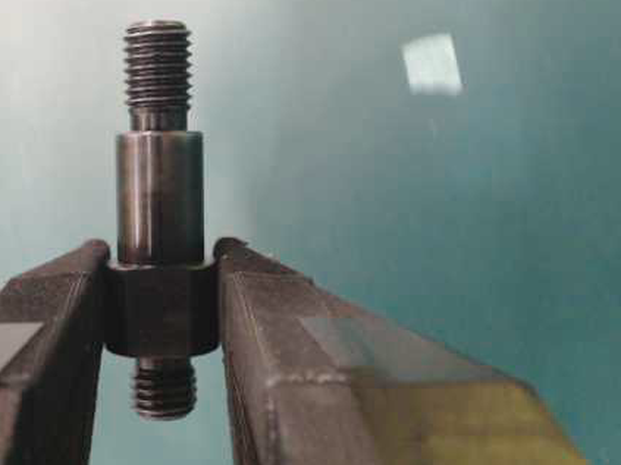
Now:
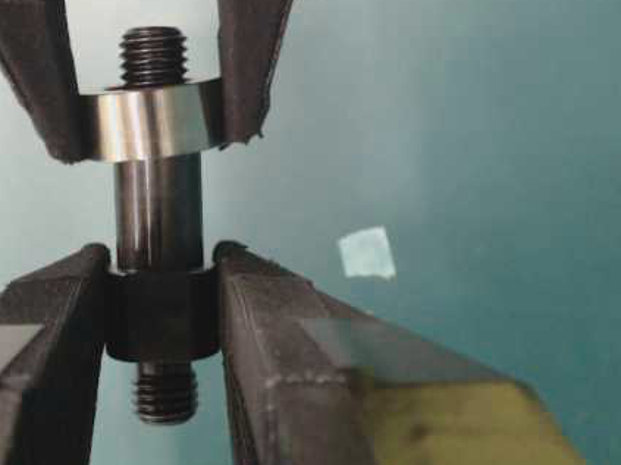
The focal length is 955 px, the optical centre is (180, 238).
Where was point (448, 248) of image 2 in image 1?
[517, 63]
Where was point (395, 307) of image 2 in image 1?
[458, 121]
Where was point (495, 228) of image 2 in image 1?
[568, 43]
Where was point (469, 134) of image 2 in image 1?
out of view
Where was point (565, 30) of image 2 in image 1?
out of view
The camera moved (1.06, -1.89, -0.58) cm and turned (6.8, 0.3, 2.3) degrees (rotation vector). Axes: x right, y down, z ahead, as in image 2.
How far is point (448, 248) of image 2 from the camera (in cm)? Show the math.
In image 1: (517, 63)
Lens distortion: small
Corrected for the turn = (517, 63) rotated by (-6.8, -0.3, -2.3) degrees = (501, 165)
Parallax in y = 165 - 248 = -83 px
Pixels from centre = 165 - 238 = -73 px
Depth = (focal length · move down - pixels from centre · move ahead) / parallax = (955 · (-1.89) - (-73) · (-0.58)) / (-83) = (-1804.95 - 42.34) / (-83) = -1847.29 / (-83) = 22.3 cm
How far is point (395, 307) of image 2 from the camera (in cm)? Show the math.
In image 1: (458, 121)
Lens distortion: small
Corrected for the turn = (458, 121) rotated by (-6.8, -0.3, -2.3) degrees = (448, 224)
Parallax in y = 224 - 307 = -83 px
Pixels from centre = 224 - 238 = -14 px
Depth = (focal length · move down - pixels from centre · move ahead) / parallax = (955 · (-1.89) - (-14) · (-0.58)) / (-83) = (-1804.95 - 8.12) / (-83) = -1813.07 / (-83) = 21.8 cm
